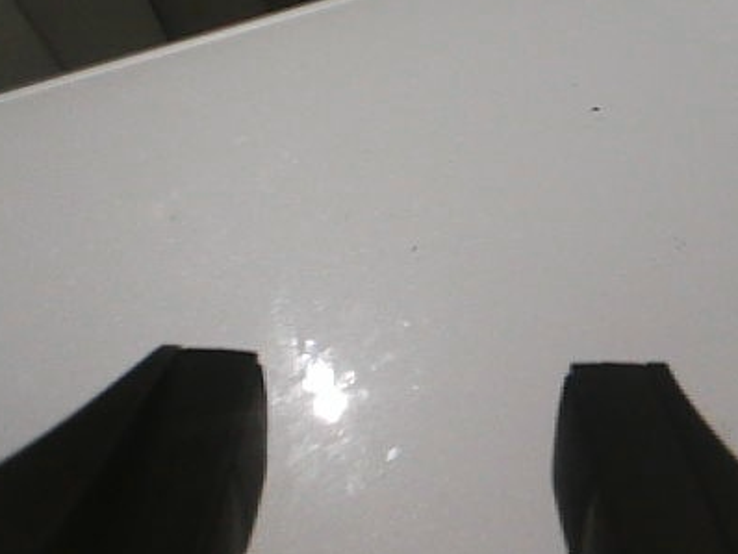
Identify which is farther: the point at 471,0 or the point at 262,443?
the point at 471,0

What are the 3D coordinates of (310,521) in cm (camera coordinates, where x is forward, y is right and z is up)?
(50.9, -3.1, -13.2)

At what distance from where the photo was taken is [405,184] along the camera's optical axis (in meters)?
0.62

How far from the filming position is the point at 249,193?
638 mm

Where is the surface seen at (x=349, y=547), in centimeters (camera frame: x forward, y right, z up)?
(49.8, -1.0, -14.3)

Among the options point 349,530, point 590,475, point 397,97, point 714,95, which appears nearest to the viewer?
point 590,475

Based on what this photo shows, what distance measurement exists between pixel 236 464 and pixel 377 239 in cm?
50.2

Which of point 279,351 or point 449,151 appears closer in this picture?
point 279,351

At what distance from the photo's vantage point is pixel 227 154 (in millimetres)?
660

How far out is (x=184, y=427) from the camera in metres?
0.10

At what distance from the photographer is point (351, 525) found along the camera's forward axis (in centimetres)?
50.4

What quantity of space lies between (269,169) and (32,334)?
0.618 feet

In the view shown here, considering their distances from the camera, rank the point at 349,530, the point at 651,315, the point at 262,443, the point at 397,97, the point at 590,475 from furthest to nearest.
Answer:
the point at 397,97, the point at 651,315, the point at 349,530, the point at 262,443, the point at 590,475

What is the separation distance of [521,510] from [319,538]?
0.11 metres

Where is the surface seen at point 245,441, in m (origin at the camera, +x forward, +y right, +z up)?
(0.106, -0.014, -0.019)

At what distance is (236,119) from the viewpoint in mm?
677

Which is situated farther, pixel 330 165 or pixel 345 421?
pixel 330 165

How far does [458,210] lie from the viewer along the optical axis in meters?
0.60

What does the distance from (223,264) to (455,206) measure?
158 mm

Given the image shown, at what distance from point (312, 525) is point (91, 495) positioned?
0.44 m

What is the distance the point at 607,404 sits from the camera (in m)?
0.10

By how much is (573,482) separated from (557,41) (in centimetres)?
60.3

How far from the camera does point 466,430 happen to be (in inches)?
20.46
